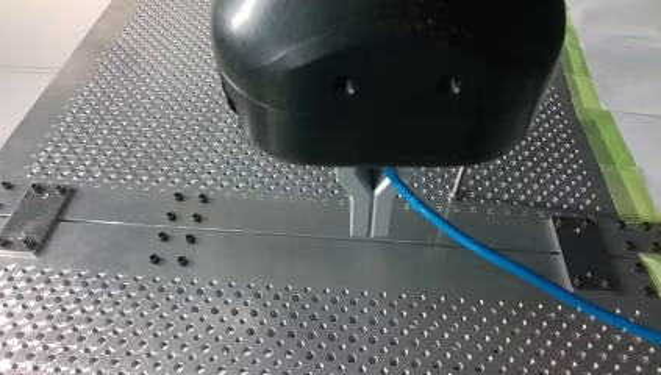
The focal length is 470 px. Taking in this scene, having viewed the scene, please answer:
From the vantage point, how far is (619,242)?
54.2cm

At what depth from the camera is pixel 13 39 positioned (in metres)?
0.82

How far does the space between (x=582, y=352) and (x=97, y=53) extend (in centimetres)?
79.5

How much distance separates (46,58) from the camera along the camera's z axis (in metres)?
0.78

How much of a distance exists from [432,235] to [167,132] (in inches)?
15.03

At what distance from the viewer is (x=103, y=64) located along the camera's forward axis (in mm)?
762

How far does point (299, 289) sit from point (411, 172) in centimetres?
22.1

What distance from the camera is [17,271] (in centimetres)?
50.6

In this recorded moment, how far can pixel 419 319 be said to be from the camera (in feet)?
1.55

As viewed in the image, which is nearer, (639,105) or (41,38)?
(639,105)

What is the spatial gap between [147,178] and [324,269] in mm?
258

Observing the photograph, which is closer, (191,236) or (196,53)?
(191,236)

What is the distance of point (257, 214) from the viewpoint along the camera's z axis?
0.56 m

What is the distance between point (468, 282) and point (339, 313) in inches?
5.61

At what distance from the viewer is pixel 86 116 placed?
678 millimetres

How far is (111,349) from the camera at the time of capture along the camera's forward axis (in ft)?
1.48

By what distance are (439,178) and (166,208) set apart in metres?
0.34

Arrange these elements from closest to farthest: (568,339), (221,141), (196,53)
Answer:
1. (568,339)
2. (221,141)
3. (196,53)

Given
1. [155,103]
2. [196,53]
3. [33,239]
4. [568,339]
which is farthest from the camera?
[196,53]

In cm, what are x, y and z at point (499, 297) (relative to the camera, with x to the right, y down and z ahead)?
(17.6, 11.5, 49.2)

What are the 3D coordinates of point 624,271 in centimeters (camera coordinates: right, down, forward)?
(32.1, 9.1, 51.5)

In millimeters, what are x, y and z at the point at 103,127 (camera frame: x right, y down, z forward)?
(-312, -83, 663)

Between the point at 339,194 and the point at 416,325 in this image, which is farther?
the point at 339,194
